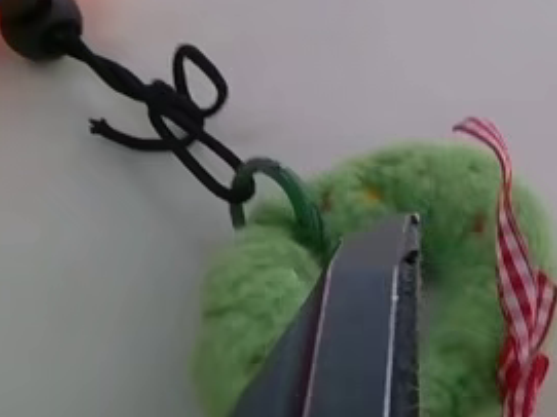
The spot at pixel (311, 167) and the spot at pixel (206, 335): which is further from the camera? Answer in a sentence.
Between the spot at pixel (311, 167) and the spot at pixel (206, 335), the one lying at greater depth is the spot at pixel (311, 167).
Give the depth of the ball at pixel (257, 311) relative to the camera. Answer in a sentence.
The distance from the camera to the ball at pixel (257, 311) comes out to 0.130 m.
nearer the camera? the spot at pixel (183, 169) or the spot at pixel (539, 360)
Answer in a sentence.
Looking at the spot at pixel (183, 169) and the spot at pixel (539, 360), the camera sits closer to the spot at pixel (539, 360).
How far into the scene is the spot at pixel (553, 329), counting from the camera? Answer in a sentence.
The spot at pixel (553, 329) lies at roughly 0.149 m from the camera.
